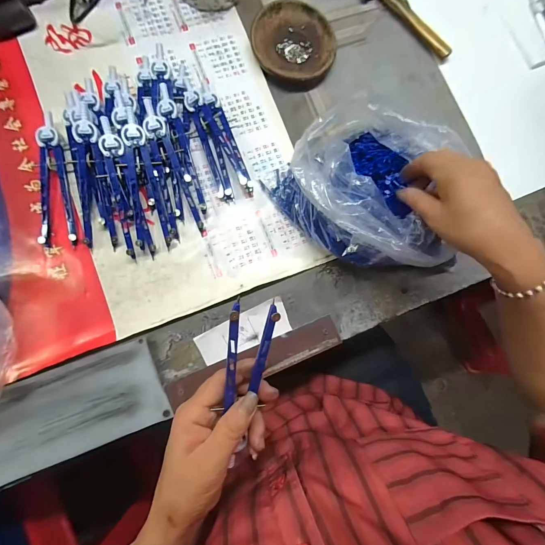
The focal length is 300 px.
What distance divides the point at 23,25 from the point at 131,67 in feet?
0.446

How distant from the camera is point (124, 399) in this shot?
12.88 inches

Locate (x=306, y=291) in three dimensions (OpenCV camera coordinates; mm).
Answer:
(43, 24, 361)

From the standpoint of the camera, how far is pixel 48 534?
0.489 meters

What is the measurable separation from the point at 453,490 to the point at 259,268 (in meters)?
0.265

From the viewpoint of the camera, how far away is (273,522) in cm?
21.6

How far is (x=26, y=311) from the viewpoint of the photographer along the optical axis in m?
0.347

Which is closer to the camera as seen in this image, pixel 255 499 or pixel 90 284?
pixel 255 499

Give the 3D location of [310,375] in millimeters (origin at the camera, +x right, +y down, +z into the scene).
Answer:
(59, 159, 450)

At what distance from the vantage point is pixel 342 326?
1.169 ft

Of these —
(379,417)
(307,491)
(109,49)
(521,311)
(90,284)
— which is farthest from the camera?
(109,49)

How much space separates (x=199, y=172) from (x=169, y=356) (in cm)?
22.5

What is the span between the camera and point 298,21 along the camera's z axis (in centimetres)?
40.8

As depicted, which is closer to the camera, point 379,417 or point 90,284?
point 379,417

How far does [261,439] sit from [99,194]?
316 millimetres

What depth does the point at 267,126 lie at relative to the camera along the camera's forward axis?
393 millimetres

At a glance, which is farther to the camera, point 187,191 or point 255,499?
point 187,191

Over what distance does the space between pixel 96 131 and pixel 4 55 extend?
183 millimetres

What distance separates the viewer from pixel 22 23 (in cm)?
38.5

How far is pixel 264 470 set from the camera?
0.937ft

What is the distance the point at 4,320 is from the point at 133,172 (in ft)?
0.634

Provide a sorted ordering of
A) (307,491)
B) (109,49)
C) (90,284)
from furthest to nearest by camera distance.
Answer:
(109,49), (90,284), (307,491)

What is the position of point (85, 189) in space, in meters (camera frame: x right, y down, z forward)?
(-0.212, -0.094, 0.349)
